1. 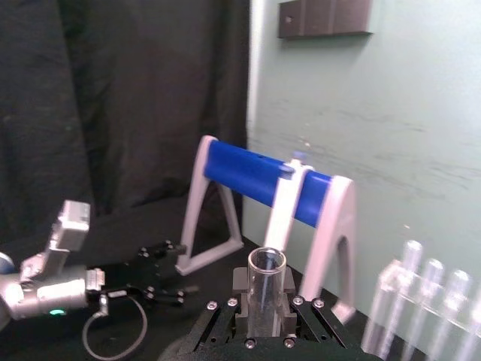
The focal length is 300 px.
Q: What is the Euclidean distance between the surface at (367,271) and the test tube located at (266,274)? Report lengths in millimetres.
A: 814 millimetres
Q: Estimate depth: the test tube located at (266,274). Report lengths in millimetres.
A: 132 millimetres
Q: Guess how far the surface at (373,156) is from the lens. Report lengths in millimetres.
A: 745 millimetres
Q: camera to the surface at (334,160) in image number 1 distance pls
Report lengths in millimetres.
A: 830 millimetres
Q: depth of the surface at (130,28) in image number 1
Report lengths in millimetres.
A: 701 millimetres
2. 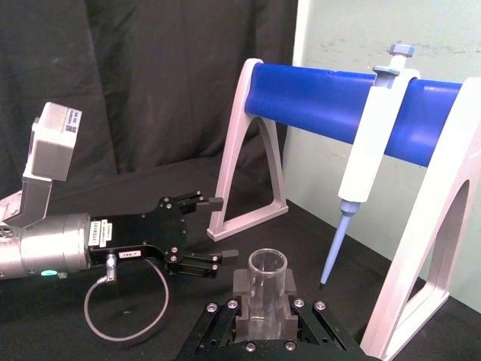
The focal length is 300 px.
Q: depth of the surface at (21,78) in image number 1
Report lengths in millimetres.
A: 613 millimetres
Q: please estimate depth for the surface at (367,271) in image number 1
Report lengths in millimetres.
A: 834 millimetres
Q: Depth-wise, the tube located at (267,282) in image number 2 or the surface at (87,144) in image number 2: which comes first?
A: the tube located at (267,282) in image number 2
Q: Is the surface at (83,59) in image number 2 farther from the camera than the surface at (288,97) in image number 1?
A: no
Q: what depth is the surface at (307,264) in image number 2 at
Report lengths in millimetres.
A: 457 millimetres
